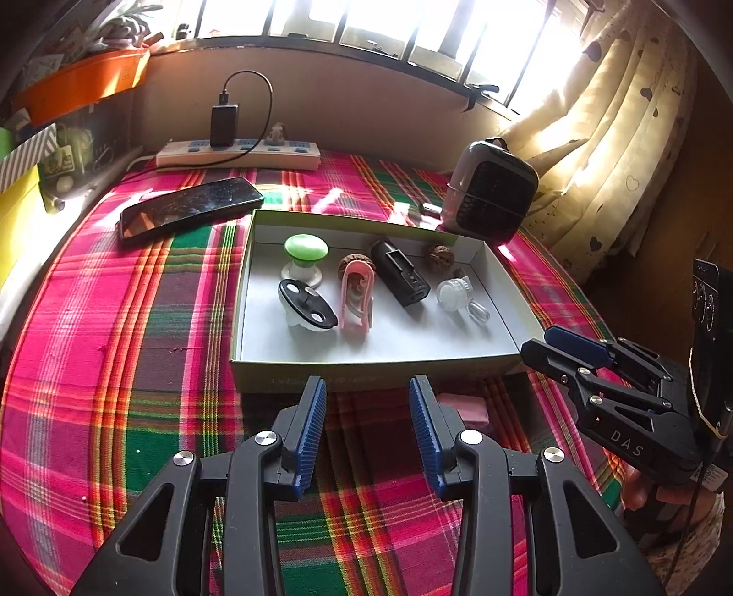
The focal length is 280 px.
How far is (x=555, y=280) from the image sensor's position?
38.6 cm

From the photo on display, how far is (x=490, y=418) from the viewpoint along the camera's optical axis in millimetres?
186

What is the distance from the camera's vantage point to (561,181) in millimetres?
525

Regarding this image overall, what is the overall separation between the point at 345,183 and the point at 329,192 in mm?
55

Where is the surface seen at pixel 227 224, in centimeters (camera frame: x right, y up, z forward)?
(-13.8, 8.6, 24.7)

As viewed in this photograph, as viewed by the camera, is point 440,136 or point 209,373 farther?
point 440,136

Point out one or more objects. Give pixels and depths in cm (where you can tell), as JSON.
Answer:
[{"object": "shallow white box", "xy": [255, 256], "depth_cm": 22.5}, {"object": "power strip", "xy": [238, 147], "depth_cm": 33.8}, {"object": "green-topped knob", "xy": [306, 247], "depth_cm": 20.2}, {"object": "clear round cap", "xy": [452, 292]}, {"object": "plaid-covered desk", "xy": [137, 367], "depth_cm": 13.5}, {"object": "black cartridge-shaped block", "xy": [400, 272], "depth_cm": 23.2}]

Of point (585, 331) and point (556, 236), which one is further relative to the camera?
point (556, 236)

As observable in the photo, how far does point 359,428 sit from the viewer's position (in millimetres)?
158

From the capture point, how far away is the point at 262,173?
1.117 feet

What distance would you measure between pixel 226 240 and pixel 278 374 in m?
0.159

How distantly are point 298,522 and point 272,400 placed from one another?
73mm

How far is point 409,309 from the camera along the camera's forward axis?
0.772 feet

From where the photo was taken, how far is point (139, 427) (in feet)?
0.372

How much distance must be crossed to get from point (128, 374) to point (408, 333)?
0.206m

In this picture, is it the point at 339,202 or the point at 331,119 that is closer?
the point at 339,202

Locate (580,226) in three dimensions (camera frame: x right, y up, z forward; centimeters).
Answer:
(65.9, 26.2, 66.0)

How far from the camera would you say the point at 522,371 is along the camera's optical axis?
8.63 inches
